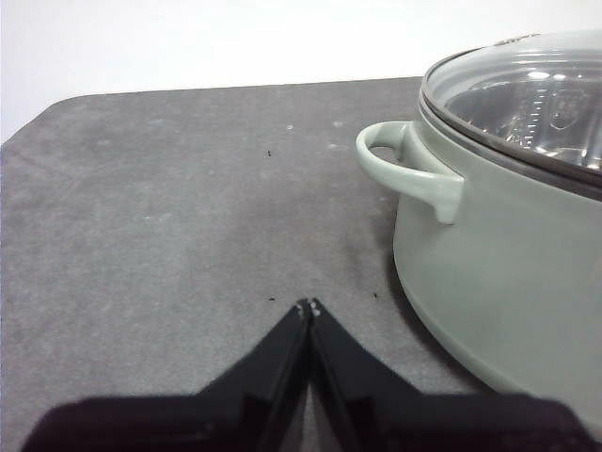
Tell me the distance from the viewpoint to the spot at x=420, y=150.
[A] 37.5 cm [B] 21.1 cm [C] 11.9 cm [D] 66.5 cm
B
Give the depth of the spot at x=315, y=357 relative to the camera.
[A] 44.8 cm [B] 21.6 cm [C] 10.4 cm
C
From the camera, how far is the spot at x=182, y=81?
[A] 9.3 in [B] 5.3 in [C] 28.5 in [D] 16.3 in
C
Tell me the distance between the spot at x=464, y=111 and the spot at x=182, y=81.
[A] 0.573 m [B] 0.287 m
A
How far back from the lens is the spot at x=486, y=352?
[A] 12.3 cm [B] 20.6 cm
B
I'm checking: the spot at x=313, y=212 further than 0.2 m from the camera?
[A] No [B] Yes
B
